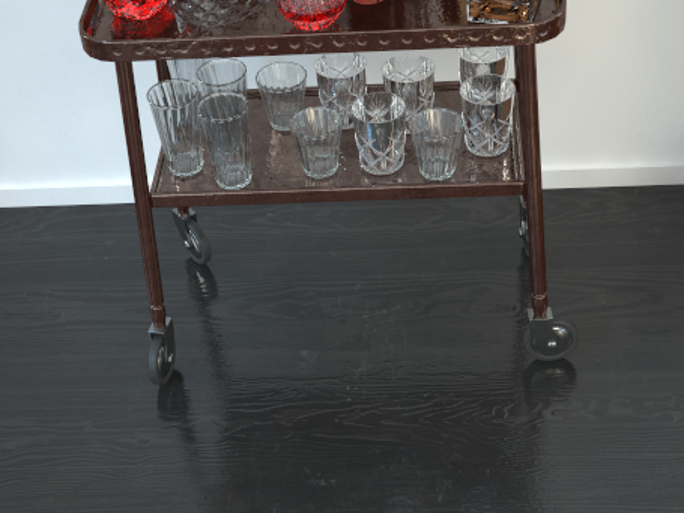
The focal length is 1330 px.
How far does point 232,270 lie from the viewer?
2.77 metres

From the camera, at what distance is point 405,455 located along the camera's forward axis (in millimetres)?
2344

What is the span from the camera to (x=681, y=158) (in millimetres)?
2842

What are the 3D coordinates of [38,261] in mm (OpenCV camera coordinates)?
(-644, 10, 2842)

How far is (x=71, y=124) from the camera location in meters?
2.86

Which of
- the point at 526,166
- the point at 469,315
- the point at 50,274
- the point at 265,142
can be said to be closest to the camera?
the point at 526,166

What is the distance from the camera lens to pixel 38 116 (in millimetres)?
2848

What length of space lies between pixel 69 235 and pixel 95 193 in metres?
0.12

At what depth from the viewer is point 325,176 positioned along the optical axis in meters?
2.31

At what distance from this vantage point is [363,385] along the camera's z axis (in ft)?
8.14

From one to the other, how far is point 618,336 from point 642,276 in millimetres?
185

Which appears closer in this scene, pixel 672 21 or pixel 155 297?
pixel 155 297

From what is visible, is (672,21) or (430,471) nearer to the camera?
(430,471)

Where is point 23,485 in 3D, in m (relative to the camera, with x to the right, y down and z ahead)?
(-0.56, 0.41, 2.36)

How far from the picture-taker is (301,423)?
95.3 inches

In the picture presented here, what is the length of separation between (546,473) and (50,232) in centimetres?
124

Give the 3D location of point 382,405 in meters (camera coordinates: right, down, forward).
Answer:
(0.07, 0.27, 2.44)

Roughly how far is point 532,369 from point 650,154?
2.08 ft

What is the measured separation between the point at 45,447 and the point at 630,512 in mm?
1048

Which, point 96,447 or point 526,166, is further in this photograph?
point 96,447

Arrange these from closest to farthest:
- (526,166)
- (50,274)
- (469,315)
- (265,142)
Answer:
1. (526,166)
2. (265,142)
3. (469,315)
4. (50,274)

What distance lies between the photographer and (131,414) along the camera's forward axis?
2.47 meters

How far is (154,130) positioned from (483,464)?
41.5 inches
